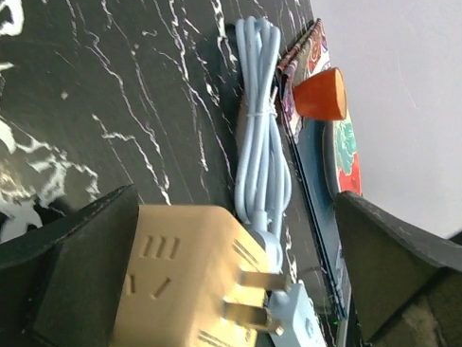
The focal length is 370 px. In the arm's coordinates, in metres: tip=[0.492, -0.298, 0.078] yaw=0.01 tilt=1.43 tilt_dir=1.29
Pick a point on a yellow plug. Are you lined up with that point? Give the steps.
Yellow plug: pixel (191, 312)
Spot straight below the gripper: (225, 199)
Gap right in the image ≈ -0.015 m
Gap up in the image ≈ -0.042 m
Image right, in the arm's axes = (cos(yaw), sin(yaw)) = (cos(0.01), sin(0.01)) = (1.000, 0.010)
Image up, in the arm's axes = (-sin(yaw), cos(yaw)) = (-0.010, 1.000)
Move = gap right × image right + gap up × image up = -0.015 × (1.000, 0.010) + (-0.042) × (-0.010, 1.000) = (-0.015, -0.042) m
New position = tip + move = (0.492, -0.298) + (-0.015, -0.042) = (0.477, -0.340) m
Distance to move = √((-0.015)² + (-0.042)²) = 0.045 m
Lined up (within 0.02 m)? 0.045 ≥ 0.02, so no
